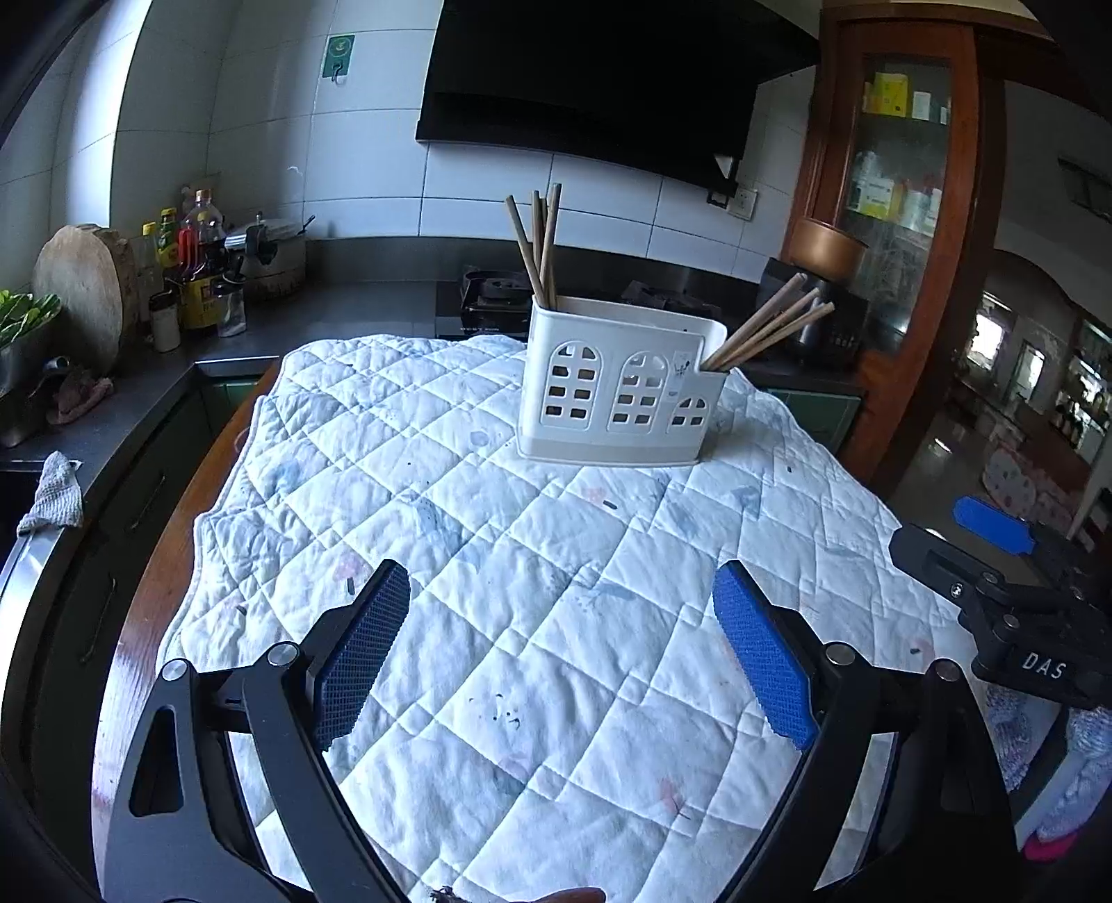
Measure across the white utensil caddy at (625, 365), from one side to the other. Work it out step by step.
Real size ≈ 15.5 cm
Edges: (613, 464), (633, 306)
Size in the image = sqrt((633 - 613)^2 + (464 - 306)^2) = 159 px
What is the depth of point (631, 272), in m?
1.173
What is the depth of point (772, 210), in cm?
115.7
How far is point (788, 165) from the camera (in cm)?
106.7
